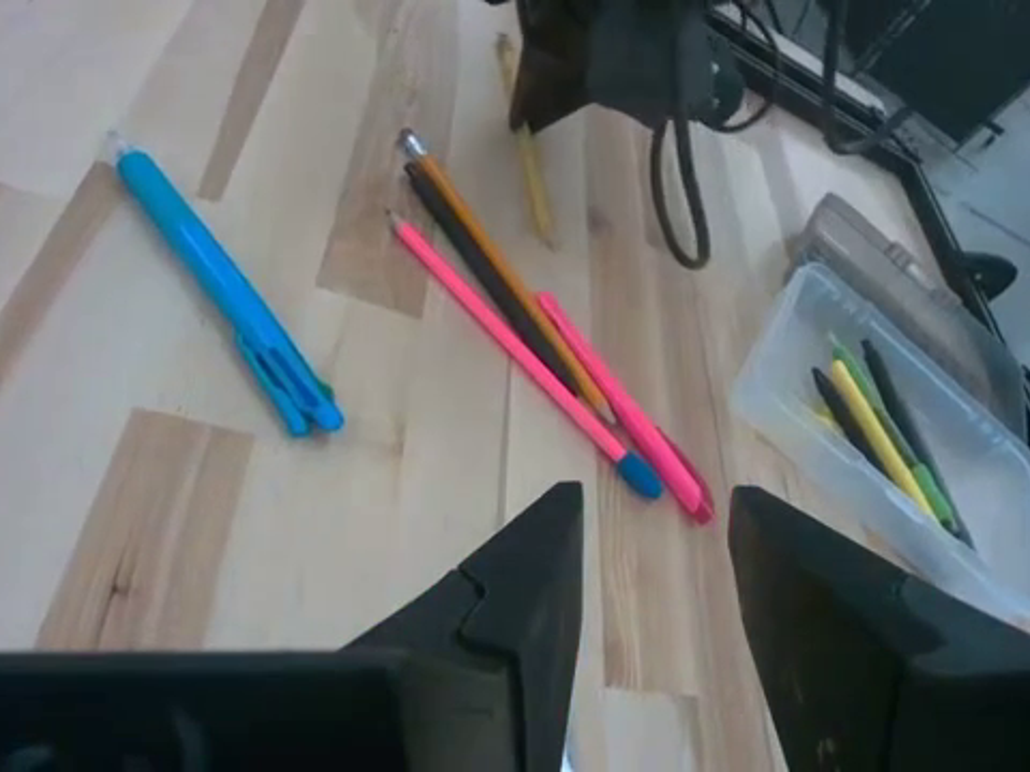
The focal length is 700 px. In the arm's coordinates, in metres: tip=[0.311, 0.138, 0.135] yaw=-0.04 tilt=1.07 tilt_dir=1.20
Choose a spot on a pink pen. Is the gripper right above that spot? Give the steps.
Pink pen: pixel (685, 483)
Going straight down, the gripper lands at: (374, 697)
Error right in the image ≈ 0.126 m
Error up in the image ≈ 0.106 m
Image right, in the arm's axes = (cos(yaw), sin(yaw)) = (cos(-0.04), sin(-0.04)) = (0.999, -0.040)
Image up, in the arm's axes = (-sin(yaw), cos(yaw)) = (0.040, 0.999)
Move = error right · image right + error up · image up = 0.126 · (0.999, -0.040) + 0.106 · (0.040, 0.999) = (0.130, 0.101) m
Goal = tip + move = (0.311, 0.138) + (0.130, 0.101) = (0.441, 0.239) m
Length of the move = √(0.130² + 0.101²) = 0.165 m
Lined up (within 0.02 m)? 0.165 ≥ 0.02, so no
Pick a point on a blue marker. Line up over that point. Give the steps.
Blue marker: pixel (303, 399)
Going straight down, the gripper lands at: (374, 697)
Error right in the image ≈ -0.045 m
Error up in the image ≈ 0.093 m
Image right, in the arm's axes = (cos(yaw), sin(yaw)) = (cos(-0.04), sin(-0.04)) = (0.999, -0.040)
Image up, in the arm's axes = (-sin(yaw), cos(yaw)) = (0.040, 0.999)
Move = error right · image right + error up · image up = -0.045 · (0.999, -0.040) + 0.093 · (0.040, 0.999) = (-0.041, 0.095) m
Goal = tip + move = (0.311, 0.138) + (-0.041, 0.095) = (0.270, 0.233) m
Length of the move = √((-0.041)² + 0.095²) = 0.103 m
Lined up already (within 0.02 m)? 0.103 ≥ 0.02, so no
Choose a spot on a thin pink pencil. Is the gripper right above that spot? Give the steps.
Thin pink pencil: pixel (638, 474)
Going straight down, the gripper lands at: (374, 697)
Error right in the image ≈ 0.100 m
Error up in the image ≈ 0.104 m
Image right, in the arm's axes = (cos(yaw), sin(yaw)) = (cos(-0.04), sin(-0.04)) = (0.999, -0.040)
Image up, in the arm's axes = (-sin(yaw), cos(yaw)) = (0.040, 0.999)
Move = error right · image right + error up · image up = 0.100 · (0.999, -0.040) + 0.104 · (0.040, 0.999) = (0.104, 0.100) m
Goal = tip + move = (0.311, 0.138) + (0.104, 0.100) = (0.415, 0.238) m
Length of the move = √(0.104² + 0.100²) = 0.144 m
Lined up (within 0.02 m)? 0.144 ≥ 0.02, so no
